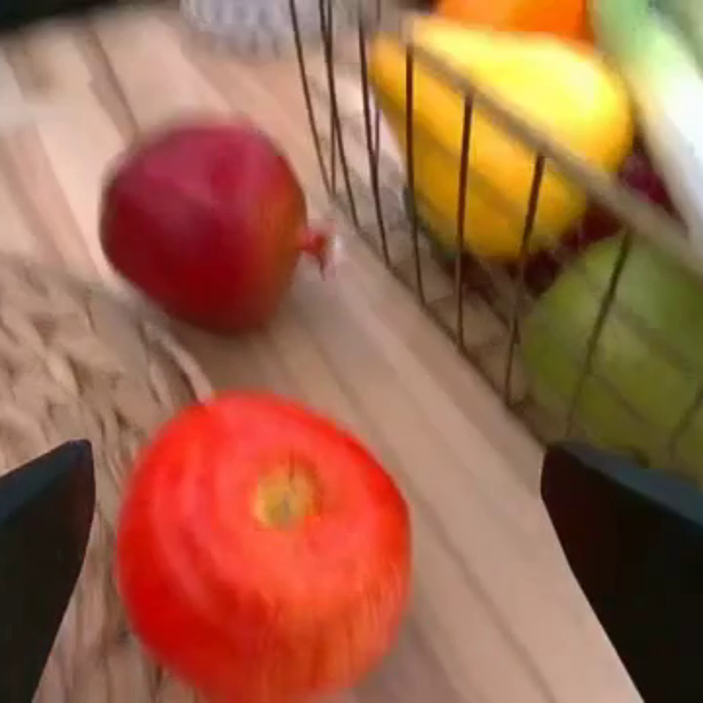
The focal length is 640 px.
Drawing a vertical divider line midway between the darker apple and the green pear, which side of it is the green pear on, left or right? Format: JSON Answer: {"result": "right"}
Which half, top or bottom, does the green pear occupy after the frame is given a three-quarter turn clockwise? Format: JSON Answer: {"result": "top"}
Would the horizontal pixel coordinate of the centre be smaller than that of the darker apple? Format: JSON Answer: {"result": "no"}
